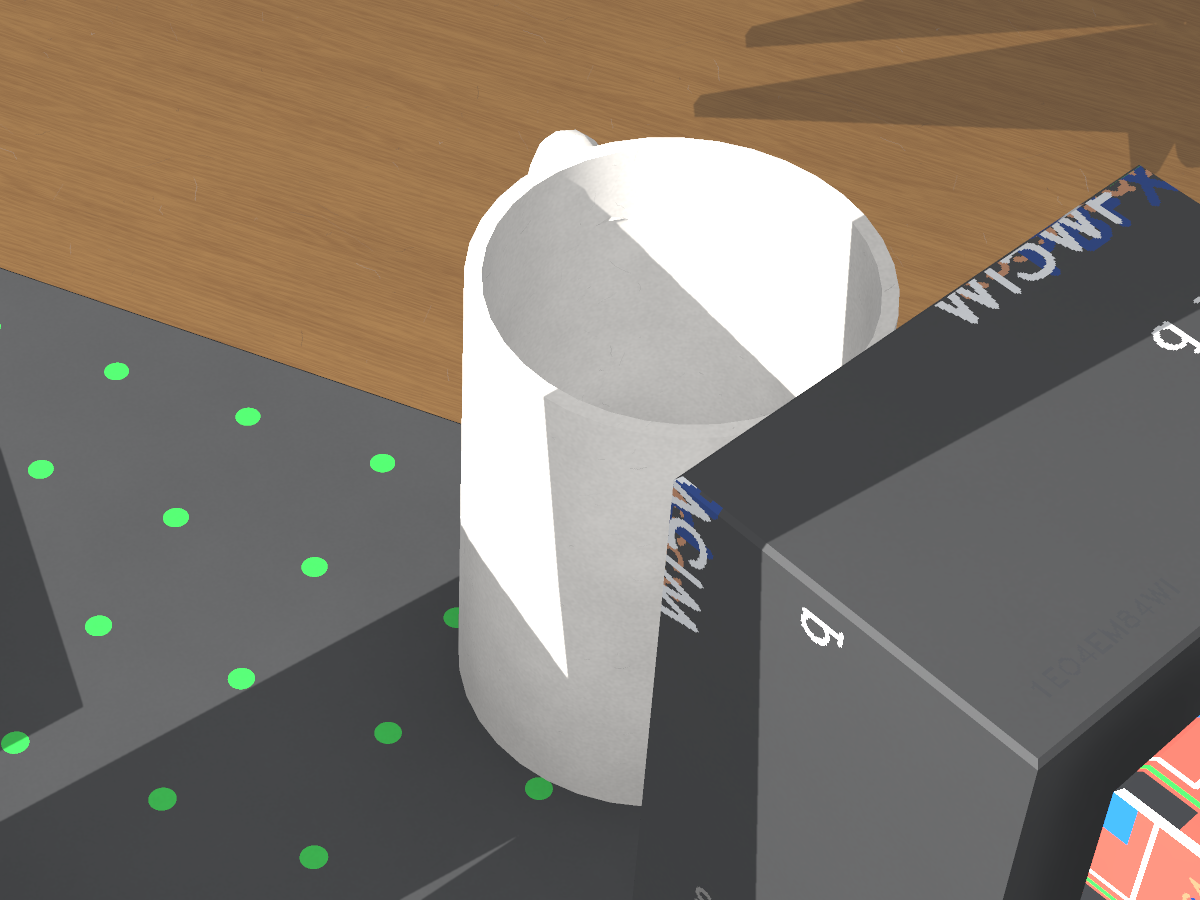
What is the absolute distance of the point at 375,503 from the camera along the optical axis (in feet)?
1.88

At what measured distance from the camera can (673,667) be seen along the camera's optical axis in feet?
1.26

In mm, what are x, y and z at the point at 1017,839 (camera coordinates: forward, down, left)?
(341, 48, -51)

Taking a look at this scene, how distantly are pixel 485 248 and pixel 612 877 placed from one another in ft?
0.40

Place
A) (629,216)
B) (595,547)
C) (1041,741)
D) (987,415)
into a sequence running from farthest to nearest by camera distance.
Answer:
(629,216) → (595,547) → (987,415) → (1041,741)

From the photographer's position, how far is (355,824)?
51.6 cm

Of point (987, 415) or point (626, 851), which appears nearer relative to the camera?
point (987, 415)

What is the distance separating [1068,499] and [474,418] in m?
0.15

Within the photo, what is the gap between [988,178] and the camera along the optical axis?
5.729ft

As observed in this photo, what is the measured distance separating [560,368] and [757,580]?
0.18 m

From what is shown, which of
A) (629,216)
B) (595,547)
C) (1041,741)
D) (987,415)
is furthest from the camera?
(629,216)

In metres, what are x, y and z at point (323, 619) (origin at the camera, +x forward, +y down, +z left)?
(0.550, 0.034, 0.055)

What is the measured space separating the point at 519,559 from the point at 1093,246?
0.14 m

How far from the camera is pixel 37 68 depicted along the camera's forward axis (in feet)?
5.83

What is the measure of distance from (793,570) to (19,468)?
26.7 centimetres

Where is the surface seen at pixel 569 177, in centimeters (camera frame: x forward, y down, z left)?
(49.4, -4.9, 0.5)

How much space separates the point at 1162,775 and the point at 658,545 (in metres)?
0.15

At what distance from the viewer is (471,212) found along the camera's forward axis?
5.583ft

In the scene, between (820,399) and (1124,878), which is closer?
(1124,878)

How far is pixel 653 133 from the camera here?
69.33 inches

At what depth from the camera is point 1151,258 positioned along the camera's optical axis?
0.39 meters

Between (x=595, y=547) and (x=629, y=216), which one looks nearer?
(x=595, y=547)

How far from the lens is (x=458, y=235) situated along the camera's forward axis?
1687 mm
